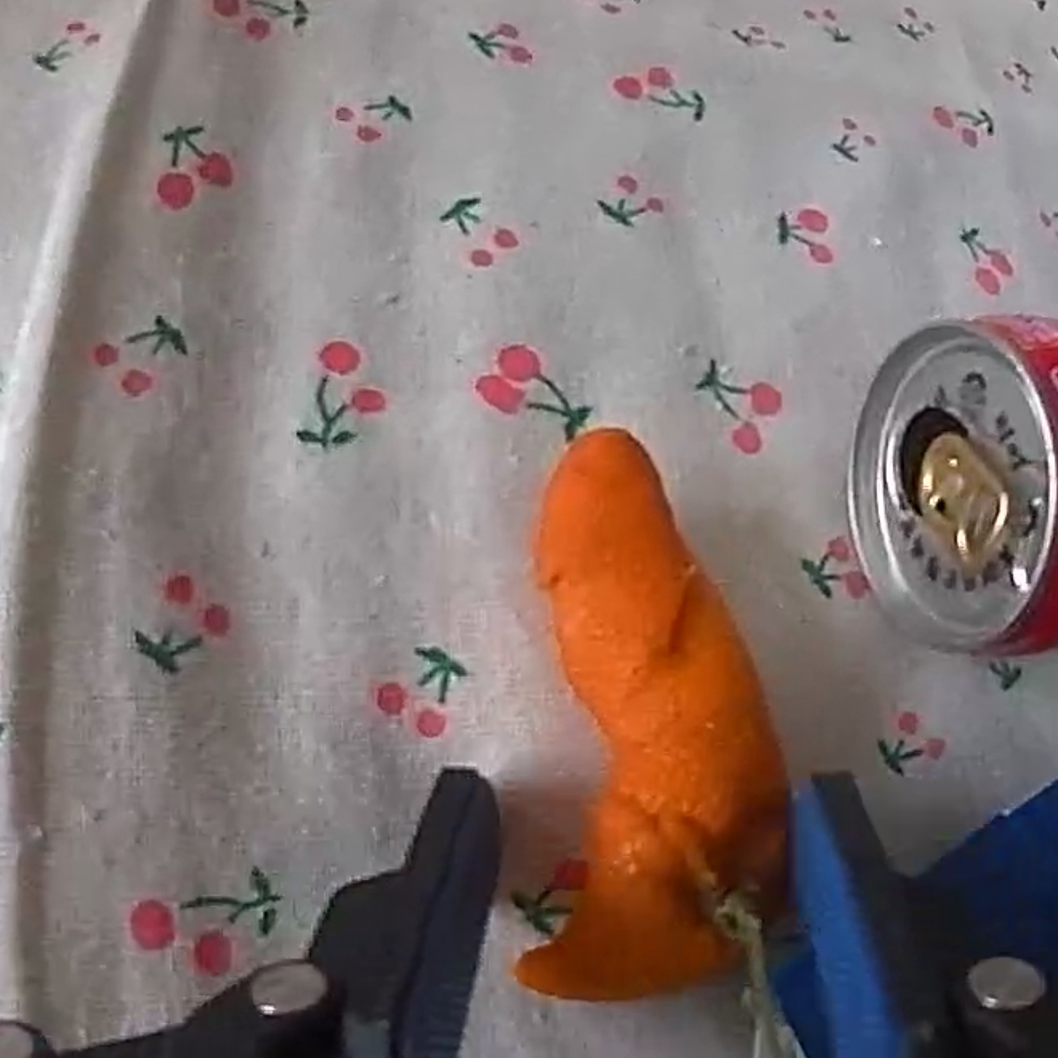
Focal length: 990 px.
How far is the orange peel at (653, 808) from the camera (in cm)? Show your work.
Physical span: about 6.4 cm
Opposite edges: (646, 998), (667, 497)
Span in pixels = sqrt((667 - 646)^2 + (998 - 497)^2) = 501 px
Distance from the camera = focal length * physical span / span in pixels = 990 * 6.4 / 501 = 12.6 cm
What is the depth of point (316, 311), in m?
0.138
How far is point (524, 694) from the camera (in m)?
0.132
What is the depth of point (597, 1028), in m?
0.119
